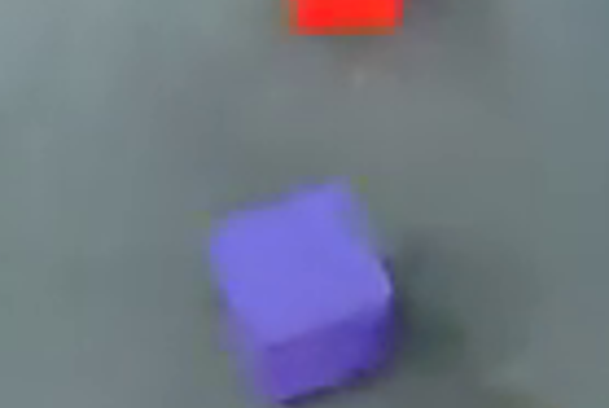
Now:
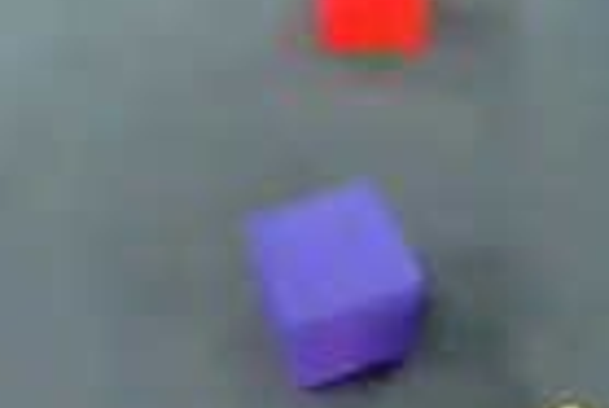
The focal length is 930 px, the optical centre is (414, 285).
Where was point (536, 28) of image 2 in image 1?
[525, 0]
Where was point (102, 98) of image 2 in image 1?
[74, 91]
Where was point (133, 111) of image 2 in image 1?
[105, 104]
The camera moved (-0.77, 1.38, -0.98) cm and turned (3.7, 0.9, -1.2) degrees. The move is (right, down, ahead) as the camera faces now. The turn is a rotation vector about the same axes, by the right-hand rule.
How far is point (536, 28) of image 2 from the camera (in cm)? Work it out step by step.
Same point in image 1: (525, 0)
Lens distortion: too large to triangulate
Depth ≈ 28.5 cm
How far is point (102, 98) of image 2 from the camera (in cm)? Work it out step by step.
Same point in image 1: (74, 91)
Lens distortion: too large to triangulate
Depth ≈ 25.9 cm
